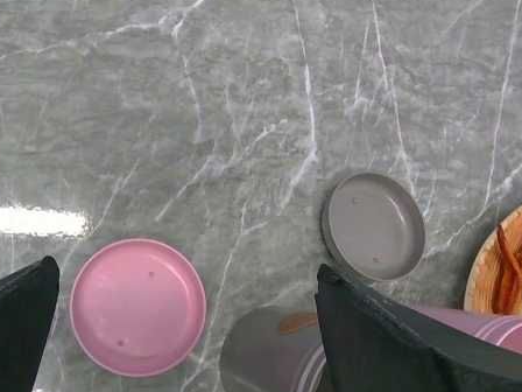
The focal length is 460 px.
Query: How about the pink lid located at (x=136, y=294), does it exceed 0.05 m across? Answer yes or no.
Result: Yes
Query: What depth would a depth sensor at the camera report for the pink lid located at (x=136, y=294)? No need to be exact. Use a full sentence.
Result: In this image, the depth of the pink lid located at (x=136, y=294) is roughly 0.39 m.
